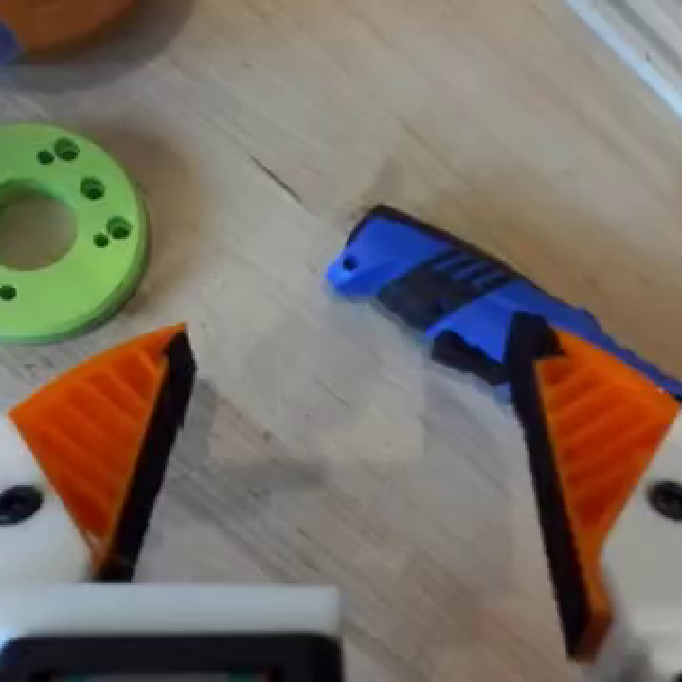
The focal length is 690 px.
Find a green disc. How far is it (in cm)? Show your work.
Location: (25, 230)
Opposite edges: (24, 124), (24, 340)
Apparent size = 340 - 124 = 216 px
Actual size ~ 9.1 cm
Depth = focal length * actual size / apparent size = 690 * 9.1 / 216 = 29.1 cm
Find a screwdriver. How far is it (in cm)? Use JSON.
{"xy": [491, 317], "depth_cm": 27.7}
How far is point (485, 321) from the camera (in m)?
0.278
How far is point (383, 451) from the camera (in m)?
0.306
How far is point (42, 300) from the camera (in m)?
0.271
